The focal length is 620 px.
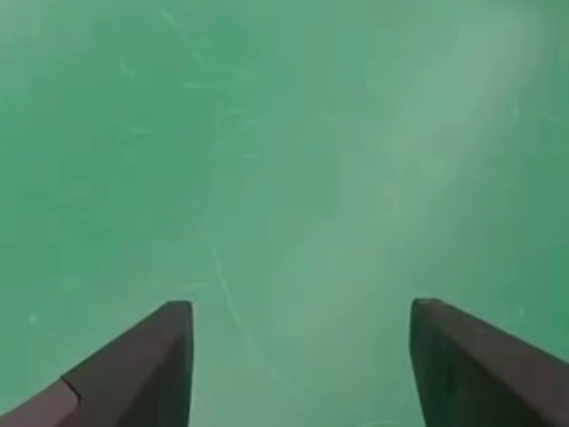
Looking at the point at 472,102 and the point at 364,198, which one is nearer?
the point at 364,198

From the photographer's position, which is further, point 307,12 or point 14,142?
point 307,12

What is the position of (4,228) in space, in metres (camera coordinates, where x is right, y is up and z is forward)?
(-0.096, -0.005, 0.207)

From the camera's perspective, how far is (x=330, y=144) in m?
0.239

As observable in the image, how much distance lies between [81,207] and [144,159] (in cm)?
3.0

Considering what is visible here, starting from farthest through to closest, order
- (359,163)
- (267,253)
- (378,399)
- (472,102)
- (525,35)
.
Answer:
(525,35) > (472,102) > (359,163) > (267,253) > (378,399)

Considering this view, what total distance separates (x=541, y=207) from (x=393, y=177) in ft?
0.179

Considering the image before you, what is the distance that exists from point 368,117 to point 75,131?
11.4 cm

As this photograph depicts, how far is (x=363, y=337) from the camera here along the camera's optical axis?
19.8 centimetres

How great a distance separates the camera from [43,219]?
0.692 ft

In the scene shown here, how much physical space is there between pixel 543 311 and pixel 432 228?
4.5 cm

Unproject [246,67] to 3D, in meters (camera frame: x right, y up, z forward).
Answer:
(-0.016, 0.060, 0.257)

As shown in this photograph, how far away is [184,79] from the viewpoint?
0.825 ft

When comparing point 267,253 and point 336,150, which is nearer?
point 267,253

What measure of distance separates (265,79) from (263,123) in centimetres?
2.4

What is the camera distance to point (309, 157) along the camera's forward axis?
235mm

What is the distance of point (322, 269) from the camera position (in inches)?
8.25

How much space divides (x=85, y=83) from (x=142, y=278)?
0.092 m

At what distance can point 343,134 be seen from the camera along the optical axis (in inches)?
9.53

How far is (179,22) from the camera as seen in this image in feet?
0.884

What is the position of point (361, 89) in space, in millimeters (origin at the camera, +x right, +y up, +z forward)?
(31, 51, 256)

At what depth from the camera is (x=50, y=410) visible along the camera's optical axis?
0.064 meters

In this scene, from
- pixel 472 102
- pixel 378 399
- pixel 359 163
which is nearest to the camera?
pixel 378 399
